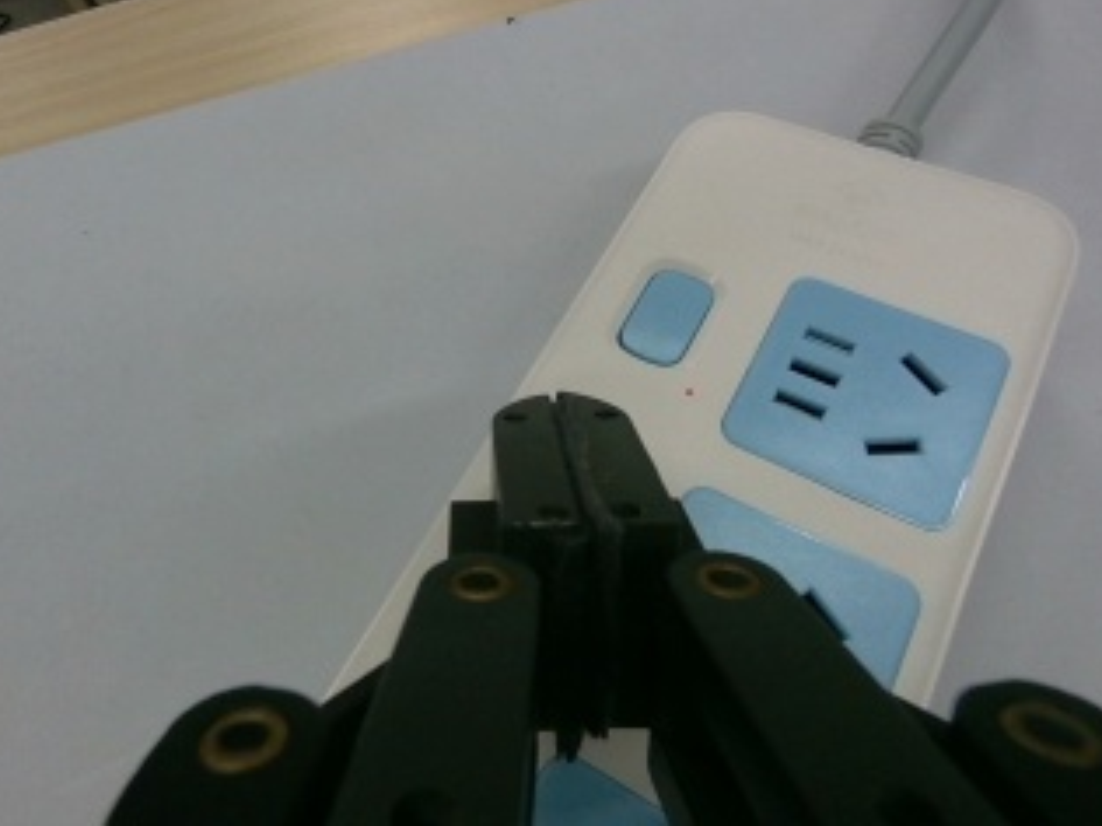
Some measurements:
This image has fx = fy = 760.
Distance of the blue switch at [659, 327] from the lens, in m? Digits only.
0.12
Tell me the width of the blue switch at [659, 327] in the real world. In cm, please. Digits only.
1
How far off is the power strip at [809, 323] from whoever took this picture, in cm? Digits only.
12
